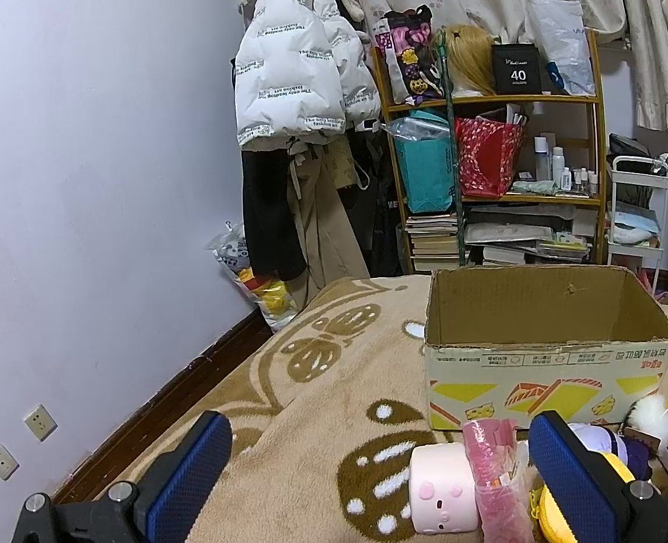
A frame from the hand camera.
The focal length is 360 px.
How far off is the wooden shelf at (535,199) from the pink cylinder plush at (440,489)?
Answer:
approx. 1.013 m
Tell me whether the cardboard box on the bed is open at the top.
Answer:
Yes, it's open.
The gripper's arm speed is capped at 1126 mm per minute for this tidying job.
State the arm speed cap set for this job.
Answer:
The arm speed is capped at 1126 mm per minute.
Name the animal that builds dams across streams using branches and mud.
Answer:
The beaver builds dams across streams using branches and mud.
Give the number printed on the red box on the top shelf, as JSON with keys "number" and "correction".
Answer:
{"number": 40, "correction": "The box with the number on it is black, not red."}
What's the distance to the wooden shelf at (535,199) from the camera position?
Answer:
approx. 0.968 m
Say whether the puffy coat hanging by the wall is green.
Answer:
No, it's white.
